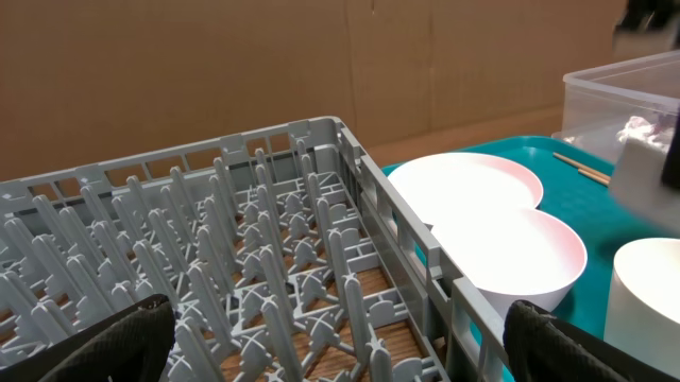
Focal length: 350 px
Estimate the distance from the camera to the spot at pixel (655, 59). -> Maybe 52.5 centimetres.
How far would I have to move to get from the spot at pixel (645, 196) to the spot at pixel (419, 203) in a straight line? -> roughly 22.0 centimetres
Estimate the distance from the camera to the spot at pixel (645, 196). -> That's 26.2 centimetres.
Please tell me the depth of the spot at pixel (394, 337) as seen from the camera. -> About 28.2 centimetres.
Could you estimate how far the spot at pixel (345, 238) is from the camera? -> The depth is 37.3 centimetres.
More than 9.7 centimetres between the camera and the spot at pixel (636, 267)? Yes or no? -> yes
